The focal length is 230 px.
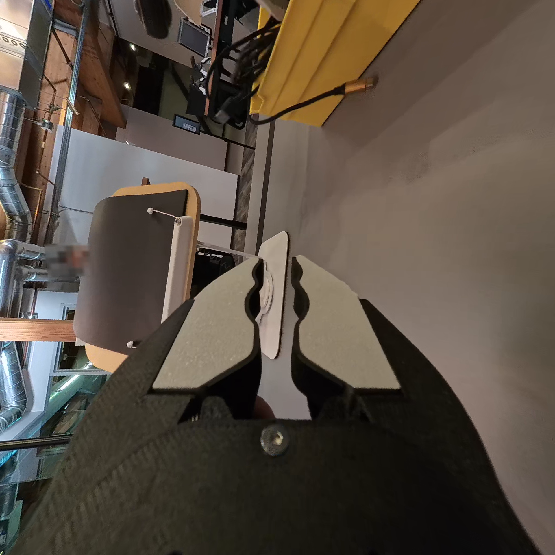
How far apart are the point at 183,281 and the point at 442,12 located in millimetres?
389

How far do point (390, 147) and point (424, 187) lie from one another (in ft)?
0.20

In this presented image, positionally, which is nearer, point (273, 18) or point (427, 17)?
point (427, 17)

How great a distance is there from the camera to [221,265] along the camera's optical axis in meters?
1.85

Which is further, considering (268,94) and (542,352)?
(268,94)

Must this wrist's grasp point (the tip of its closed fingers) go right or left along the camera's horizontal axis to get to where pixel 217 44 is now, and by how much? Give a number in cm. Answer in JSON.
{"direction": "left", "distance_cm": 45.9}

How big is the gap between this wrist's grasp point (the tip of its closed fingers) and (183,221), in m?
0.27

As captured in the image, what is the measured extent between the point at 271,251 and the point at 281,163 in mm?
186

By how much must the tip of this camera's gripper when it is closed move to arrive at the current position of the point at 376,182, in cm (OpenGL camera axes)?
(9.3, 7.9, -7.7)

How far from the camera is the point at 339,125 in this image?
293 millimetres

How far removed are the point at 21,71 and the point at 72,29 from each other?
2.61 meters

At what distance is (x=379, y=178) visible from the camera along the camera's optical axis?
21.8 cm

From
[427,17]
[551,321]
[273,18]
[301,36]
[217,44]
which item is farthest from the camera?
[217,44]

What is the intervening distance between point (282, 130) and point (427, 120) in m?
0.39

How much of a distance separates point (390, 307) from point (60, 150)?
5.30 m

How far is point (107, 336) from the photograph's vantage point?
42.4 cm

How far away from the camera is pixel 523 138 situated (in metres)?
0.12

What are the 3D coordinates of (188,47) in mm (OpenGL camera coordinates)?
(-989, 2559, -2592)

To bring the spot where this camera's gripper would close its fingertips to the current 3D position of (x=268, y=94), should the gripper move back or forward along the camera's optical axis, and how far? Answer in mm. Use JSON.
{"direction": "forward", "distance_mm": 140}

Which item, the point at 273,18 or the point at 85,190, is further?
the point at 85,190

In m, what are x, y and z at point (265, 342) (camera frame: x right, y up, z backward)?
(-0.022, -0.120, -0.434)

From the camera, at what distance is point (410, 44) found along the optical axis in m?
0.20

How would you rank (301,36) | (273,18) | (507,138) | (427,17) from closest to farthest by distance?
(507,138)
(427,17)
(301,36)
(273,18)

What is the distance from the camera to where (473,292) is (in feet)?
0.45

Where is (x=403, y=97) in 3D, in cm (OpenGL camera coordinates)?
(10.9, 15.6, -20.2)

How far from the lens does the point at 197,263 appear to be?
2.00m

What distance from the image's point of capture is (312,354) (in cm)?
7.2
